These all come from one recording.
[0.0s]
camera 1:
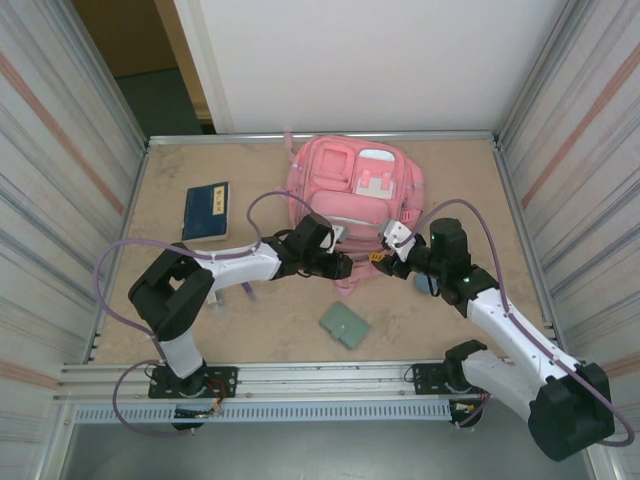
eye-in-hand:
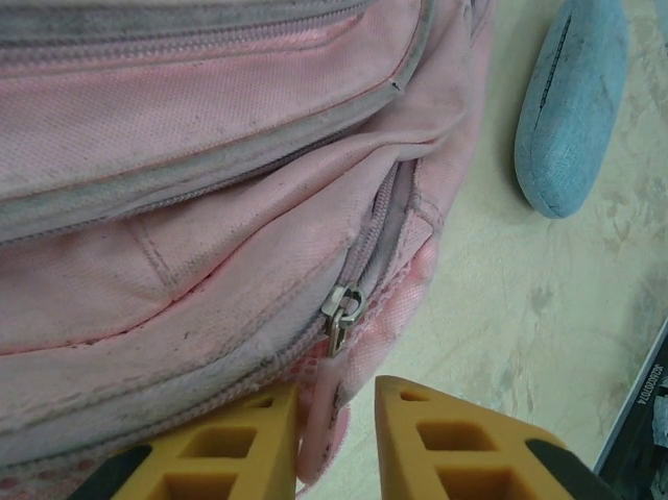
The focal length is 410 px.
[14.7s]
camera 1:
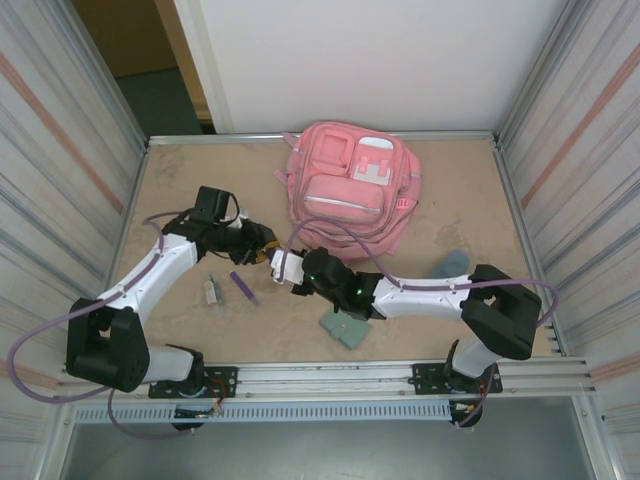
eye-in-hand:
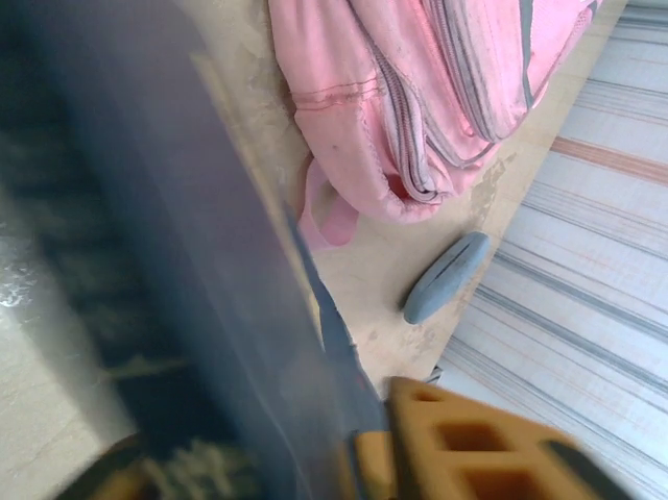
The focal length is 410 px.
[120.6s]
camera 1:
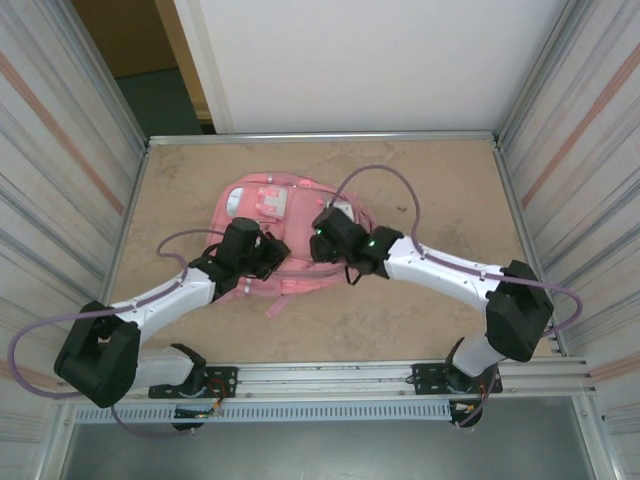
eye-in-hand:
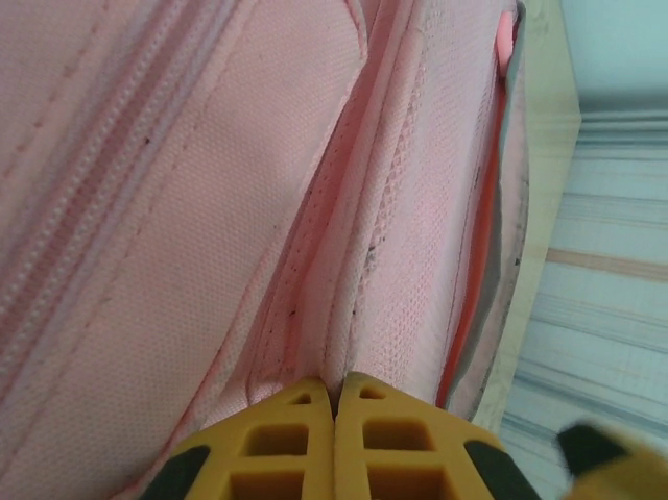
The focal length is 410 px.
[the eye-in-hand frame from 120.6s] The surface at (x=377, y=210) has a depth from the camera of 93 mm.
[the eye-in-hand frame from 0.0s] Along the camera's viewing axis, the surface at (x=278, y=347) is 78 mm out.
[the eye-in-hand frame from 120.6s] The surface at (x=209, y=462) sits 60 mm from the camera.
